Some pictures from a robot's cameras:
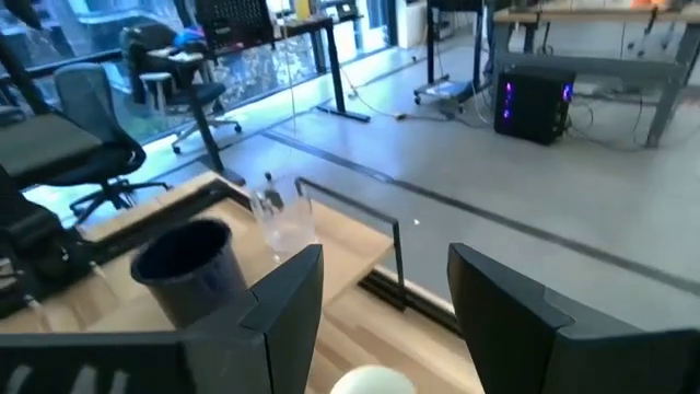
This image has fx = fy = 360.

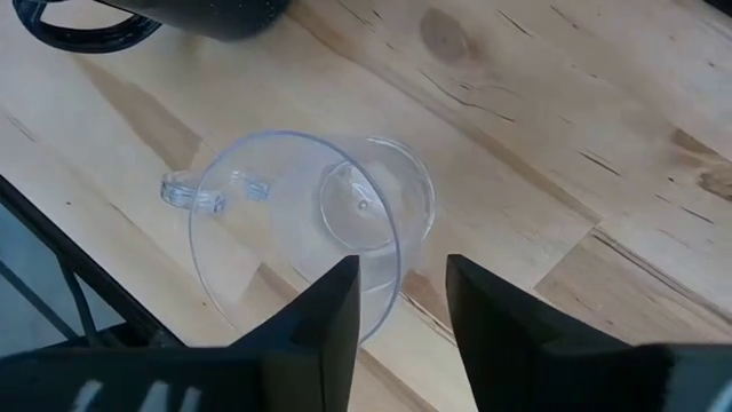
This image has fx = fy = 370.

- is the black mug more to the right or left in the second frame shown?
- Left
